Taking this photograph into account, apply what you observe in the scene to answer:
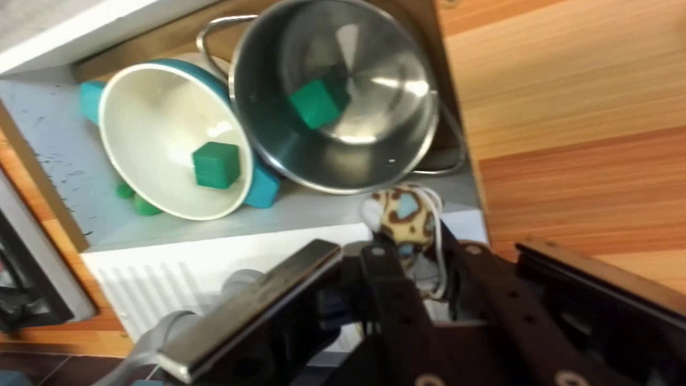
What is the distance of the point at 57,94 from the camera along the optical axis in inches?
13.25

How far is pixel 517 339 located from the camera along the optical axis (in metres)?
0.081

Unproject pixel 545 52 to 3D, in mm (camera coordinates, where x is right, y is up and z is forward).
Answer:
(85, 59, 165)

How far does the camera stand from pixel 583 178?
181mm

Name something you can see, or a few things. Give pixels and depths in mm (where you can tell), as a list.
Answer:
- white ribbed drainboard (150, 283): 322 mm
- white cord (438, 226)
- green cube (316, 104): 274 mm
- small tan-and-brown spotted plush toy (404, 215): 146 mm
- striped wooden worktop (568, 108): 171 mm
- round stainless-steel pot (375, 47): 262 mm

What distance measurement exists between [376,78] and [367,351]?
217 millimetres

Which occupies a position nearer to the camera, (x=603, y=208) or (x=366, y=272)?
(x=366, y=272)

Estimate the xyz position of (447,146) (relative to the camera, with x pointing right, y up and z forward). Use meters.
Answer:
(0.073, 0.032, 0.272)

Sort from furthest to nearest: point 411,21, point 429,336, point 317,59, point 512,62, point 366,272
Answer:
point 317,59
point 411,21
point 512,62
point 366,272
point 429,336

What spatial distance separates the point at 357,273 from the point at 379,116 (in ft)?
0.577

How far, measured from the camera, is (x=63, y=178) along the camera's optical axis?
33.0 cm

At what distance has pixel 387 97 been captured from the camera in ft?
0.901

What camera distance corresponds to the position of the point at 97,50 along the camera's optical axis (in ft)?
1.074

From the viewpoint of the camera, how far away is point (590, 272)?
0.364 feet

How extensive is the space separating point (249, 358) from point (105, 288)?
1.017 feet

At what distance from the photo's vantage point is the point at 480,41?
170mm
